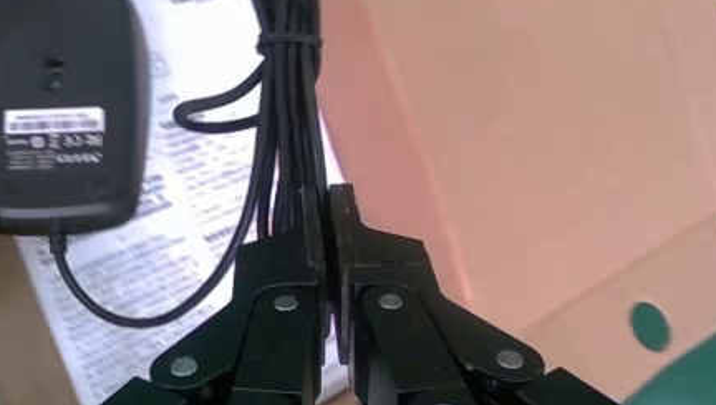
From where the camera stands, is the mouse seen at (58, 95) or point (247, 369) closer?
Answer: point (247, 369)
When you look at this photo, can you tell me which of the two, point (96, 39) or point (440, 390), is positioned farther away from the camera that took it?
Answer: point (96, 39)
Distance from camera to point (204, 274) minus distance to point (20, 296): what is it (mm)?
Answer: about 43 millimetres
Q: distance between point (68, 141) and the mouse seen at (58, 95) (mm)?
Answer: about 17 millimetres
How far apart, point to point, are point (204, 274) and point (96, 39) (mm)?
Answer: about 104 millimetres
In this picture, how far from the camera is point (32, 336) (mm)?
Answer: about 255 millimetres
Tell me the distance between point (32, 336) and point (20, 296). Answer in mm.
Answer: about 15 millimetres
